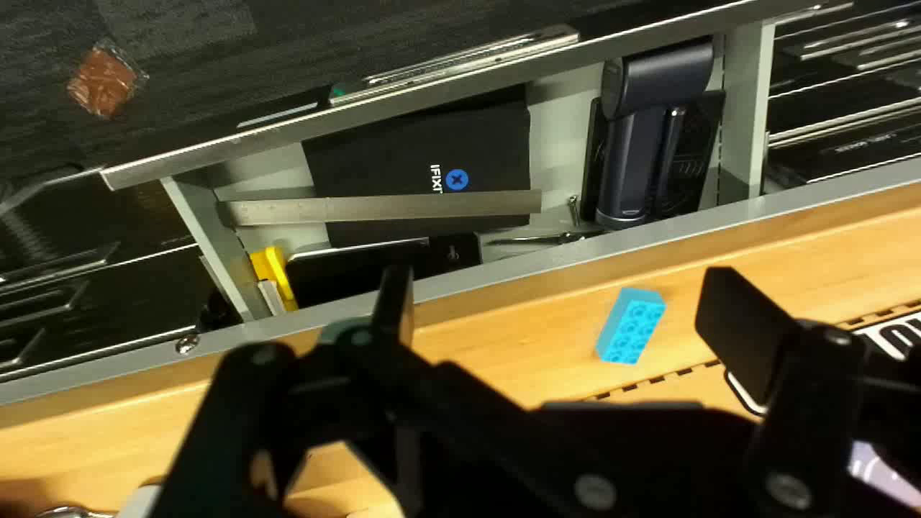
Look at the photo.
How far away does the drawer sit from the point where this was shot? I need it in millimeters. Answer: Estimated at 449 mm.
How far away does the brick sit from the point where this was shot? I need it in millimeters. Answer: Estimated at 452 mm.
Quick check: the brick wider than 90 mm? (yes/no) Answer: No
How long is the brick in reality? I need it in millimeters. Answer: Looks like 73 mm.
